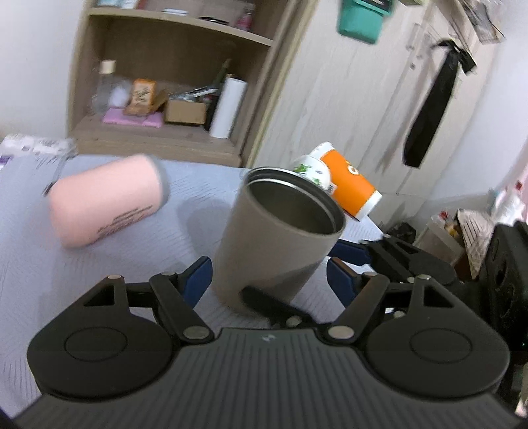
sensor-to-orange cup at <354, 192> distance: 15 inches
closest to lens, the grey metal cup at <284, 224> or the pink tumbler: the grey metal cup
